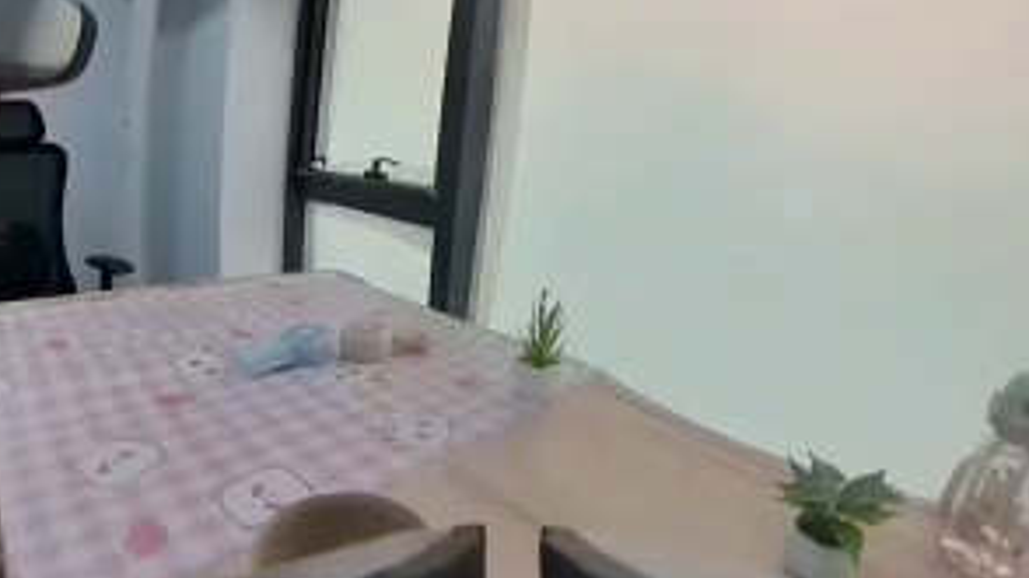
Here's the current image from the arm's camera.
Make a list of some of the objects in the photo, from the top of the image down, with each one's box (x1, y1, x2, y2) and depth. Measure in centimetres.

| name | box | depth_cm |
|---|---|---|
| green potted plant | [511, 291, 567, 399] | 65.3 |
| beige bowl | [252, 490, 427, 571] | 34.1 |

